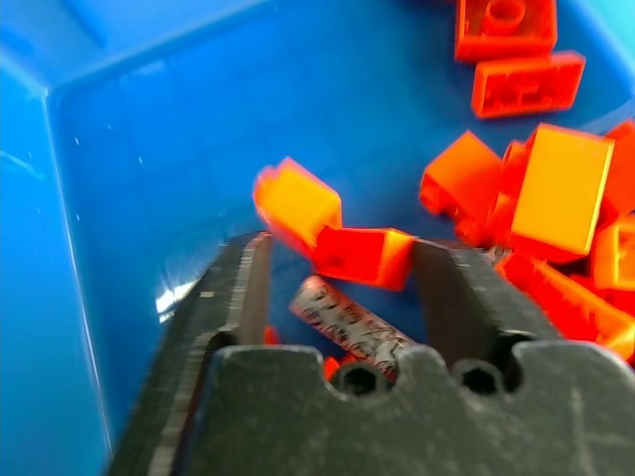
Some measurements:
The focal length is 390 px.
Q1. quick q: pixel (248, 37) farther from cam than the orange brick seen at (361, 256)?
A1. Yep

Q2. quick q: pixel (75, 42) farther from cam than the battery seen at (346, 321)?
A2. Yep

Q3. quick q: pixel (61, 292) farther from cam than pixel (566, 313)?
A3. Yep

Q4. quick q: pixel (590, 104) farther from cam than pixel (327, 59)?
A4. Nope

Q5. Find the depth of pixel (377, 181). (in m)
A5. 0.133m

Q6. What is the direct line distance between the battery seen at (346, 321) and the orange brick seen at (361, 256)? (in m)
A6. 0.021m

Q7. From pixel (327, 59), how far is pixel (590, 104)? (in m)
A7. 0.091m

